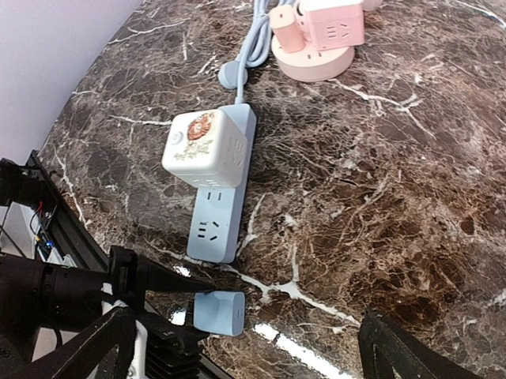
Comparing the light-blue power strip with the pink socket cube at pixel [334, 21], the object farther away from the gripper's fingertips is the pink socket cube.
For the white plug cube at pixel [204, 154] to end up where the pink socket cube at pixel [334, 21] is, the camera-frame move is 0.124 m to the right, 0.143 m up and 0.015 m forward.
